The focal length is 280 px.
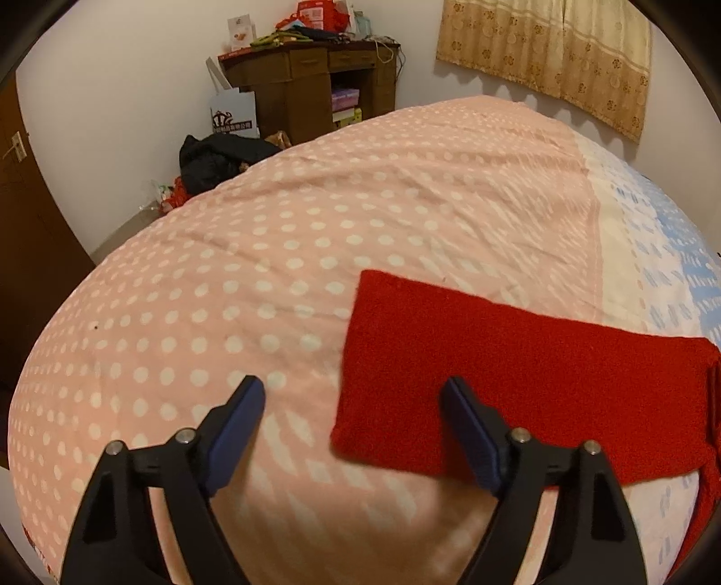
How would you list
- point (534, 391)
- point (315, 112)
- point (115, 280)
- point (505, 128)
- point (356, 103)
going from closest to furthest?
point (534, 391)
point (115, 280)
point (505, 128)
point (315, 112)
point (356, 103)

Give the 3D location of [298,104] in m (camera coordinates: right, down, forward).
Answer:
(-0.277, -1.059, 1.135)

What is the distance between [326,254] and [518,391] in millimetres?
132

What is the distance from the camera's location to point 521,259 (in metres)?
0.174

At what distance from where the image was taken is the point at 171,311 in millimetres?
139

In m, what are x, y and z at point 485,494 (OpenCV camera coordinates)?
(0.058, 0.082, 0.090)

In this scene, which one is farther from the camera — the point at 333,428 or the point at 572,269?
the point at 572,269

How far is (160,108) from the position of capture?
93.8 cm

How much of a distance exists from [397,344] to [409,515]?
0.077 metres

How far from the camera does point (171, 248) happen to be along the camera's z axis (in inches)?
7.13

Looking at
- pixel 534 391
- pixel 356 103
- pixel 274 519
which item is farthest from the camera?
pixel 356 103

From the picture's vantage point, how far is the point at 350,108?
1.513 m

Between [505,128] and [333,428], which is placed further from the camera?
[505,128]

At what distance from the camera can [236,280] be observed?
0.152m

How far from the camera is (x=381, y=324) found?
12.7cm

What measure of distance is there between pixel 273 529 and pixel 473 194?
26.1 centimetres

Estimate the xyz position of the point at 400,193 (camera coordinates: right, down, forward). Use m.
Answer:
(0.037, -0.089, 0.200)

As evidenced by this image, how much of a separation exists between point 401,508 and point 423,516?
10mm

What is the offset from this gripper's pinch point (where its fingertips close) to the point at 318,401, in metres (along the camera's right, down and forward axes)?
(-0.014, 0.006, -0.015)

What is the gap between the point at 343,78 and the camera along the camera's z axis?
1.416 m

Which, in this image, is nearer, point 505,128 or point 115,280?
point 115,280

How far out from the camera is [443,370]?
11.7cm

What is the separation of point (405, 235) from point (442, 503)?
156mm

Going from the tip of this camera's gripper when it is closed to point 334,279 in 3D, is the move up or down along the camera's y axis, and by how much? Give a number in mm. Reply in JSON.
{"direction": "up", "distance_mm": 50}

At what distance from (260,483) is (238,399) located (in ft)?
0.127

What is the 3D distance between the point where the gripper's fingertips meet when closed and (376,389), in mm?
21

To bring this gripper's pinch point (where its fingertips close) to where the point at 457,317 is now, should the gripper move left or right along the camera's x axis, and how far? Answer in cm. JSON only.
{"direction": "right", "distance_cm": 5.3}
